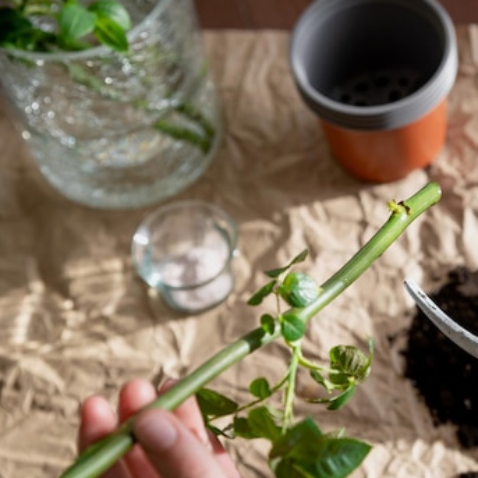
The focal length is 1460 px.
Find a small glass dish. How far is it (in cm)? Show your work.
Pixel: (187, 254)
Endpoints: (170, 204), (205, 310)
Span in the image = sqrt((205 - 170)^2 + (310 - 204)^2) = 112 px
Physical span: about 6.3 cm
Distance = focal length * physical span / span in the image = 1460 * 6.3 / 112 = 82.1 cm
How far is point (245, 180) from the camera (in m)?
0.84
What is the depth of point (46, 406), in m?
0.76
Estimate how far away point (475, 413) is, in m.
0.75
